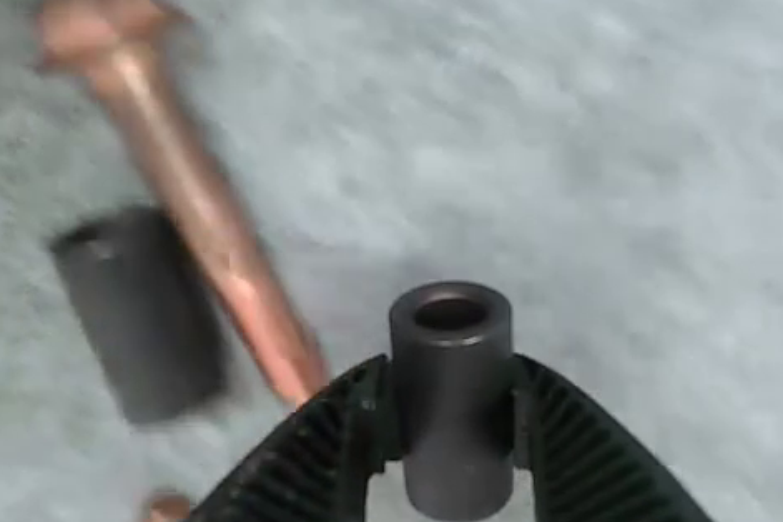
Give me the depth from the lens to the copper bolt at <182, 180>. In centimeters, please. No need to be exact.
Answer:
12 cm, roughly.
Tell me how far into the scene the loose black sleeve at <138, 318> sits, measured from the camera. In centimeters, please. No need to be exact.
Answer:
Maybe 12 cm.
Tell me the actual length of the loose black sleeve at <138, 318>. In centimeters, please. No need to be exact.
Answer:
Somewhere around 4 cm.
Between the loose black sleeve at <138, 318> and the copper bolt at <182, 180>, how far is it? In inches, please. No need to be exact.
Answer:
Looks like 1 in.
